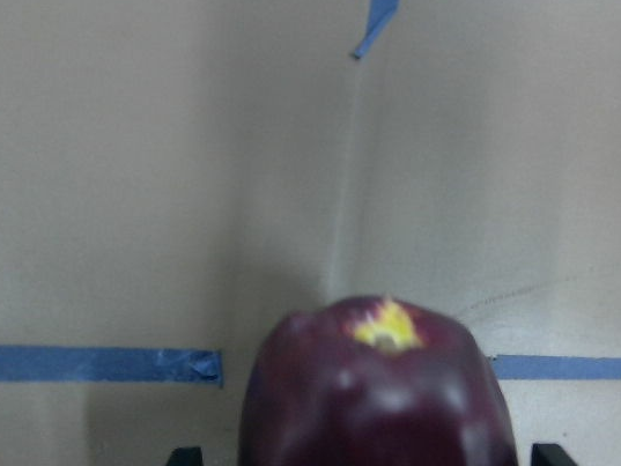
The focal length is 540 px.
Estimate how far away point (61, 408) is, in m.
0.150
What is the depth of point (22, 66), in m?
0.136
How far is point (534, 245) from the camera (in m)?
0.211
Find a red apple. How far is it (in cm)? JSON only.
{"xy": [378, 436], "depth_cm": 14.3}
